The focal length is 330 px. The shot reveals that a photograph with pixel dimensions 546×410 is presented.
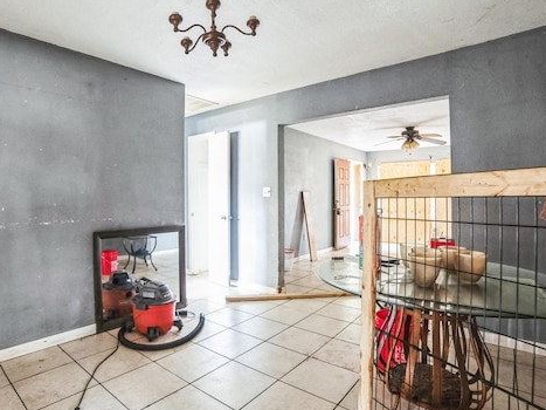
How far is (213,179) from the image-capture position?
4.75m

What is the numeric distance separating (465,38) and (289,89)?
6.00 ft

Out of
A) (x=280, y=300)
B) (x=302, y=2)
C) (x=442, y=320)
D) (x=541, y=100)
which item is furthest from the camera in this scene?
(x=280, y=300)

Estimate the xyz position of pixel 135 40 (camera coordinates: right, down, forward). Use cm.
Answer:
(-118, -140, 268)

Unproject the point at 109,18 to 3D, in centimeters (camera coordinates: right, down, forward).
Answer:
(-123, -140, 234)

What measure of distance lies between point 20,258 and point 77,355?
0.92 metres

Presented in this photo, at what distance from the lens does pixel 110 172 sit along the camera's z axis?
3.08 m

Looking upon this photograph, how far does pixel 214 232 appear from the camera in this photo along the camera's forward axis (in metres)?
4.80

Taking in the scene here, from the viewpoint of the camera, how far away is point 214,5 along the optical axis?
2.09 meters

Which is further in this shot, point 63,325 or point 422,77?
point 422,77

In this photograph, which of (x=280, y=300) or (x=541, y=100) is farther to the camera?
(x=280, y=300)

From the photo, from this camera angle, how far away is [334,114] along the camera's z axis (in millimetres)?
3911

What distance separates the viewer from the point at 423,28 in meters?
2.82

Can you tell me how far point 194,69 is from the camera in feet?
11.1

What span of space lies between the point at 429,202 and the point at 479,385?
6.83 m

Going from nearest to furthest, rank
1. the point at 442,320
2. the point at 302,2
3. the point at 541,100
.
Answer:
1. the point at 442,320
2. the point at 302,2
3. the point at 541,100

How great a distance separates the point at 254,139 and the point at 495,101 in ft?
8.47

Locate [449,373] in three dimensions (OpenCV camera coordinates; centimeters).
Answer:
(107, 104, 218)

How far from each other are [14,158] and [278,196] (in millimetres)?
2876

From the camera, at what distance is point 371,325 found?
1515 mm

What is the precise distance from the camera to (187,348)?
2.68 meters

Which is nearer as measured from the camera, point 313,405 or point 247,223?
point 313,405

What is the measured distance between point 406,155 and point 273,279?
229 inches
